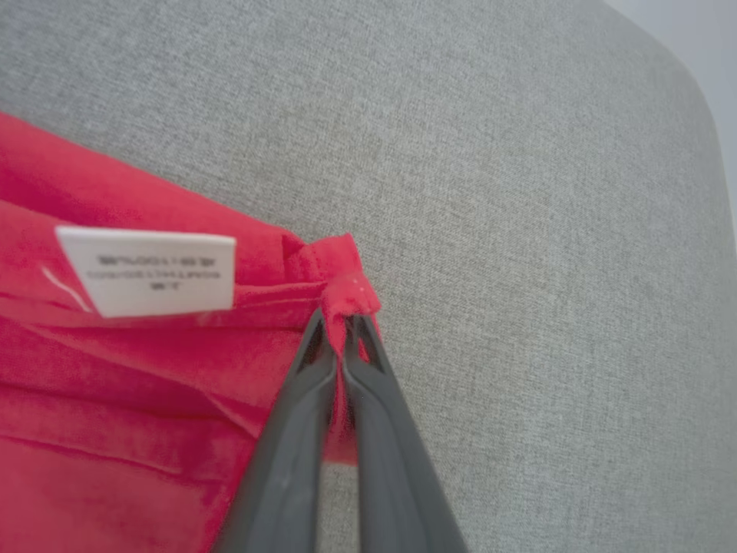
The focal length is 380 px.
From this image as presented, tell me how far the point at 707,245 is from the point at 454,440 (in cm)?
22.2

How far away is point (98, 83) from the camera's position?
12.1cm

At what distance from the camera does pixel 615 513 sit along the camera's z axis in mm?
157

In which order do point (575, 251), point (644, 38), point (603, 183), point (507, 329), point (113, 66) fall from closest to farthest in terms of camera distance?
point (113, 66), point (507, 329), point (575, 251), point (603, 183), point (644, 38)

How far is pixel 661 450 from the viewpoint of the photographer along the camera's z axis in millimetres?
175

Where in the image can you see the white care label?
[149, 270]

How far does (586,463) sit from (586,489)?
0.035ft

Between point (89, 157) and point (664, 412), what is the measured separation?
26.0cm

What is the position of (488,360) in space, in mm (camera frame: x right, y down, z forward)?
(47, 33, 149)

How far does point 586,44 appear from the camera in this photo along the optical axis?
9.55 inches

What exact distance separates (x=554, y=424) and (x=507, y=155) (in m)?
0.12

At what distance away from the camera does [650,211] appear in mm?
218

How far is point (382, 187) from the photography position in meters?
0.15

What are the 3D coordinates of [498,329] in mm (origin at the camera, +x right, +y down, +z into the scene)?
(53, 21, 154)

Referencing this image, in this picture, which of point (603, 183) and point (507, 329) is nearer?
point (507, 329)

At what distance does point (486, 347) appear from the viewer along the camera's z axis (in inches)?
5.89

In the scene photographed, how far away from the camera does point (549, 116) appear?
0.662ft

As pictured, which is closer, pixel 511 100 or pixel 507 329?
pixel 507 329
